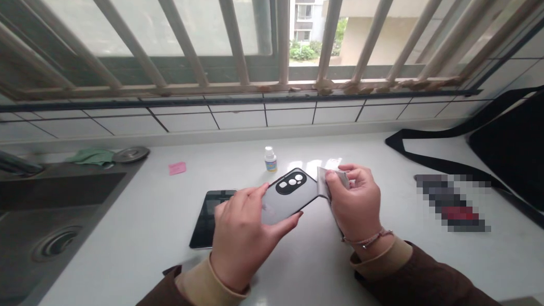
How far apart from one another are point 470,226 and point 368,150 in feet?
1.045

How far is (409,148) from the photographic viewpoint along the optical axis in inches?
17.86

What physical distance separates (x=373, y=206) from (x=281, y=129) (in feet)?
1.258

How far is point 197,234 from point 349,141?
51.7cm

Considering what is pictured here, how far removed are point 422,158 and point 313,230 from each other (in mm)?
412

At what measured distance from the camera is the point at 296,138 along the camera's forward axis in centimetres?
53.7

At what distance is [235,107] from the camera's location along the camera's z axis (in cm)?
47.2

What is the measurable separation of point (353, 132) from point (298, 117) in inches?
8.00

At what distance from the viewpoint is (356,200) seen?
0.240 m

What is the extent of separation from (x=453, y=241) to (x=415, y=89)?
503mm

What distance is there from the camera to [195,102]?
45.4 cm

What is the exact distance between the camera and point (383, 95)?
0.452 meters

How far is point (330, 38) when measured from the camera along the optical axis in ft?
1.124

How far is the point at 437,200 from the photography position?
359 mm

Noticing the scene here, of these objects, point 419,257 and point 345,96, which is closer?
point 419,257

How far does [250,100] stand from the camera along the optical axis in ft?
1.486

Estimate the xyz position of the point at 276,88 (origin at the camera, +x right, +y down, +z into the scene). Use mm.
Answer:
(14, -224, 430)

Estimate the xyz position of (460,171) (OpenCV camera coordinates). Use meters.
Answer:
(0.503, 0.066, 0.396)

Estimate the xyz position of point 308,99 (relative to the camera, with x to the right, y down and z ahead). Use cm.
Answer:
(10.3, -20.1, 45.3)
